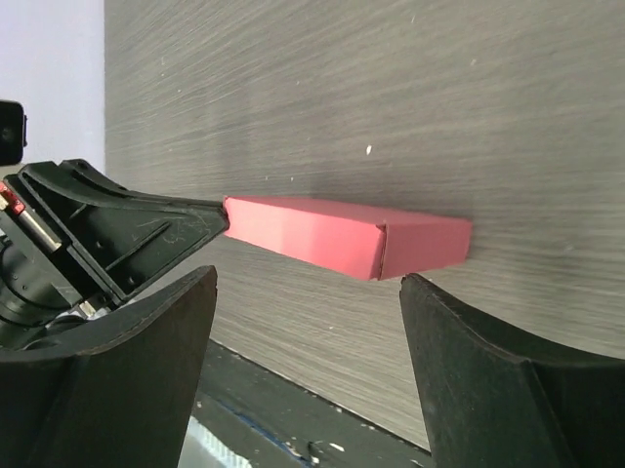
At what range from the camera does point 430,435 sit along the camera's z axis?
112mm

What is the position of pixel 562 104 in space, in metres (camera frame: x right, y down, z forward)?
(0.114, -0.059, 0.174)

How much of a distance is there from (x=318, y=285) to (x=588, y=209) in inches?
7.07

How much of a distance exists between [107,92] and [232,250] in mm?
445

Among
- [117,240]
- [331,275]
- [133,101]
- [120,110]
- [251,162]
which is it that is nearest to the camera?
[117,240]

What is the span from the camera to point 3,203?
215 mm

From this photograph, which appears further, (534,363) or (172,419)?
(172,419)

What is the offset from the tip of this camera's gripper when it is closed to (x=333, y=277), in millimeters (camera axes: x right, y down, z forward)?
(17, 14, 133)

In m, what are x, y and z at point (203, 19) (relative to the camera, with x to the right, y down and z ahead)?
(-0.117, -0.227, 0.401)

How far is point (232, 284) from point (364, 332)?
166 mm

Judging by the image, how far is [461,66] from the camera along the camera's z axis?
20.7cm

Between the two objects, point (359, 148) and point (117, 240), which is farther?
point (359, 148)

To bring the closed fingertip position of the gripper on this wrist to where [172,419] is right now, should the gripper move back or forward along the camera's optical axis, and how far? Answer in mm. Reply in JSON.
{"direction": "back", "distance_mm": 44}

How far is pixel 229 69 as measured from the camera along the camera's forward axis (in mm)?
369

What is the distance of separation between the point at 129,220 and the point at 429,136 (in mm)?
187

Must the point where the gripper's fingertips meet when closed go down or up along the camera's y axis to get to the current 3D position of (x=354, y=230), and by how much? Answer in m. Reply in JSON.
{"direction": "up", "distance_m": 0.019}

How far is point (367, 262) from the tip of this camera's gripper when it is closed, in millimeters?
26

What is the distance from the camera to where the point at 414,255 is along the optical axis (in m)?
0.171

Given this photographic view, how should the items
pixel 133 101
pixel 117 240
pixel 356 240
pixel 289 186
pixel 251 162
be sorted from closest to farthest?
pixel 356 240 < pixel 117 240 < pixel 289 186 < pixel 251 162 < pixel 133 101

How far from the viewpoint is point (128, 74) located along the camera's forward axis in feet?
1.842

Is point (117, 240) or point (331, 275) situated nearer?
point (117, 240)

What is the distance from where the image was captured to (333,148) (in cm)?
27.7

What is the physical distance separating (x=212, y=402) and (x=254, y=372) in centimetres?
9.4

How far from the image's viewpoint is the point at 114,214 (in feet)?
0.764

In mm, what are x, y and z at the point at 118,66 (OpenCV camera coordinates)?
(-305, -260, 590)

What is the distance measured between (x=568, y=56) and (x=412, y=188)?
9.8cm

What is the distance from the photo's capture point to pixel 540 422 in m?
0.061
